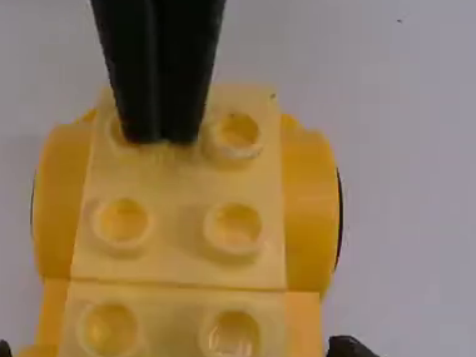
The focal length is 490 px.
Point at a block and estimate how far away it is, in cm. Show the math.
Location: (191, 216)
Endpoints: (84, 187), (281, 187)
Size in pixels = 281 - 84 = 197 px
Physical size ~ 3.1 cm
Distance = focal length * physical size / size in pixels = 490 * 3.1 / 197 = 7.7 cm
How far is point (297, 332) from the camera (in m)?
0.085
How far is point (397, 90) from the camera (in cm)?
13.8
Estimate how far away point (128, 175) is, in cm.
7.8
